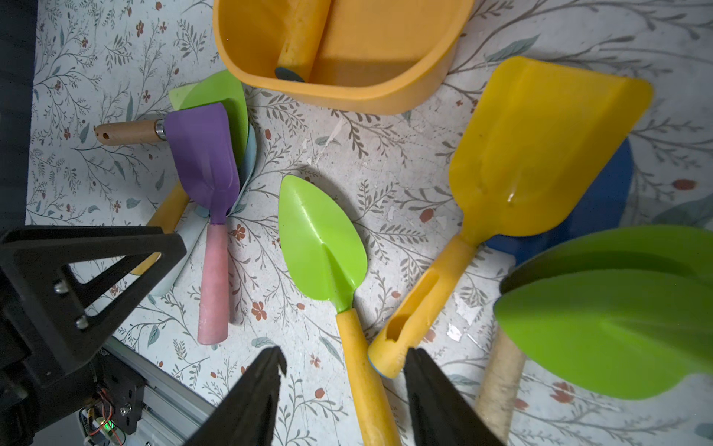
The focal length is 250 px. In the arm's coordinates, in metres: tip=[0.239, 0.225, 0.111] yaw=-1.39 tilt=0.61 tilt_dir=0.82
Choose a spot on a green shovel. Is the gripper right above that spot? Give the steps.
Green shovel: at (322, 239)
Spot straight below the gripper: (400, 291)
Gap right in the picture ≈ -0.064 m
Gap up in the picture ≈ 0.036 m
Picture right, in the arm's axes = (cos(yaw), sin(yaw)) = (cos(-1.39), sin(-1.39)) = (0.180, -0.984)
Picture up, in the arm's axes = (-sin(yaw), cos(yaw)) = (0.984, 0.180)
Move = gap right × picture right + gap up × picture up = -0.064 × (0.180, -0.984) + 0.036 × (0.984, 0.180) = (0.024, 0.069) m
Target = tip + move = (0.239, 0.225) + (0.024, 0.069) = (0.263, 0.294) m
Length of the move = √(0.024² + 0.069²) = 0.073 m
Lined up (within 0.02 m)? 0.073 ≥ 0.02, so no
